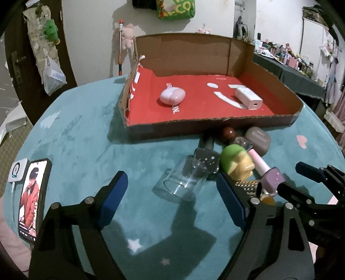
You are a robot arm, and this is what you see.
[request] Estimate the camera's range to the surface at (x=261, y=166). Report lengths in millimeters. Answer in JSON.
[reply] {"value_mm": 151}
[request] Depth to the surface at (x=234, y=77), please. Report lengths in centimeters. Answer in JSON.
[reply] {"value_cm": 39.0}
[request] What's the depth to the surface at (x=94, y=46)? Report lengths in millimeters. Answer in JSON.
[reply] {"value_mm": 931}
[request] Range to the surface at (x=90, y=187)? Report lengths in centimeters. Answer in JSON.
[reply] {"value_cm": 14.8}
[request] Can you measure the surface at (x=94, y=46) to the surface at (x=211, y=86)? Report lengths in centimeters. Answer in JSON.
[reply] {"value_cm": 132.5}
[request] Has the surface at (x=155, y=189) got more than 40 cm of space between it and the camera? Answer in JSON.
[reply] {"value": false}
